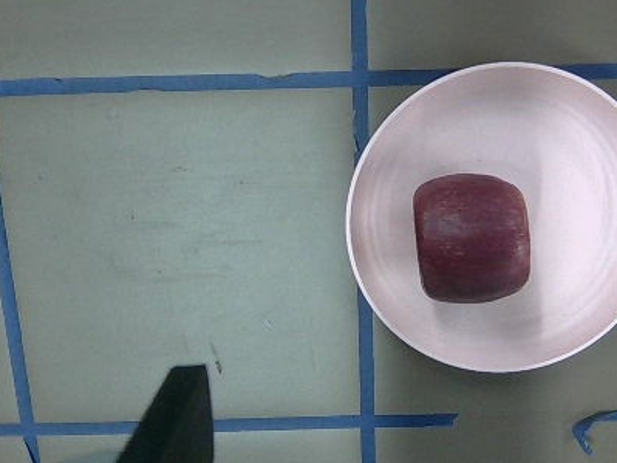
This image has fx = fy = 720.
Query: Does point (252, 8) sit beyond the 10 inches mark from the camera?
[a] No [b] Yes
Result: b
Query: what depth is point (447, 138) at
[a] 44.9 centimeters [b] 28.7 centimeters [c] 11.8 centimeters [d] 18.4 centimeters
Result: a
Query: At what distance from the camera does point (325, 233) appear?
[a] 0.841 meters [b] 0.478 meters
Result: b
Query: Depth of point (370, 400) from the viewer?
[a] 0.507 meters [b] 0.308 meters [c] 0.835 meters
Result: a
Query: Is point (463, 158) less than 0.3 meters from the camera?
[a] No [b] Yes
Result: a
